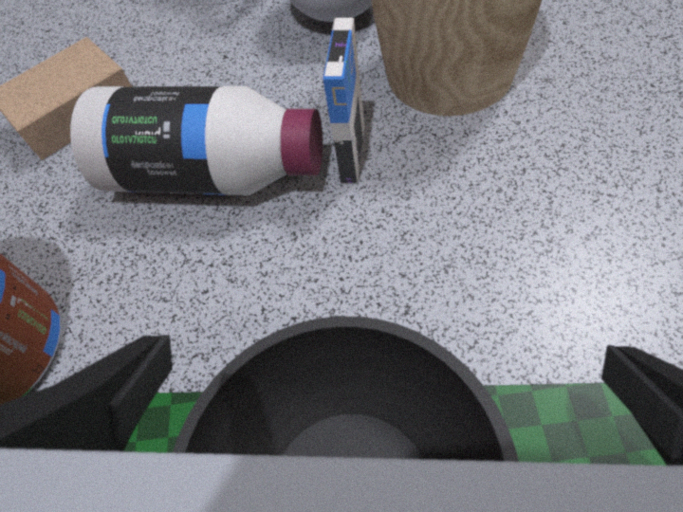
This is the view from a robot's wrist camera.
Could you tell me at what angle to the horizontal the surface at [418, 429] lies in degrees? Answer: 40 degrees
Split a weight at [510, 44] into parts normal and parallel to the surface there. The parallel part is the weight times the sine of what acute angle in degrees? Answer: 84 degrees
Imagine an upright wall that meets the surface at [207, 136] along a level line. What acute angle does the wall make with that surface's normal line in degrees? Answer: 38 degrees
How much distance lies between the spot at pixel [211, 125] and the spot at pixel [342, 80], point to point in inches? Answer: 2.4 in
